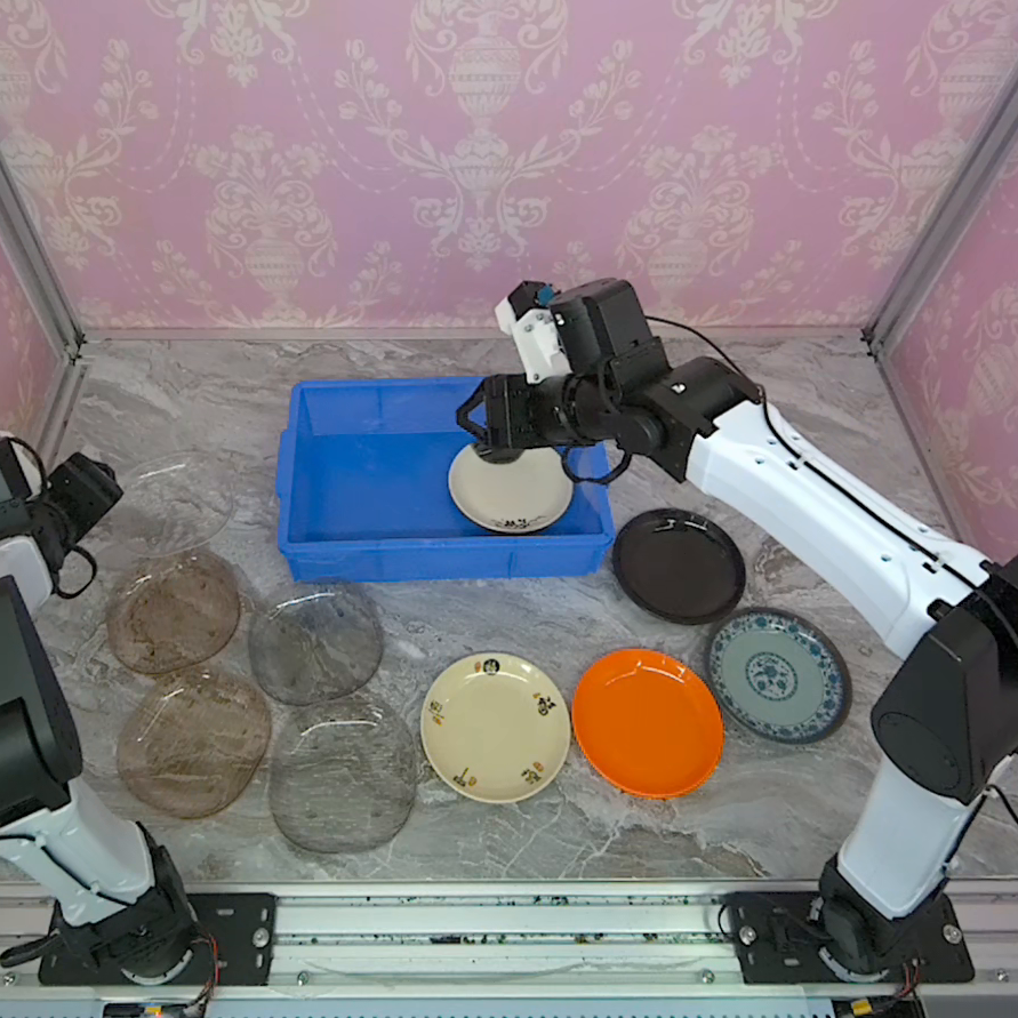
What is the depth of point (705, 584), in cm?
96.8
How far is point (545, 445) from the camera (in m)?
0.749
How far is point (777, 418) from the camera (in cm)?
57.2
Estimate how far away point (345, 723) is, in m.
0.881
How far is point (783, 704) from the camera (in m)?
0.890
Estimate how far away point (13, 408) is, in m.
1.147
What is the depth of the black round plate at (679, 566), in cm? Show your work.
Real size ≈ 14.7 cm
Opposite edges: (632, 518), (726, 613)
Size in the image = √((726 - 632)² + (613 - 518)²) = 134 px
Focal length ≈ 850 px
Depth = focal length · real size / size in the image = 850 · 14.7 / 134 = 93.2 cm
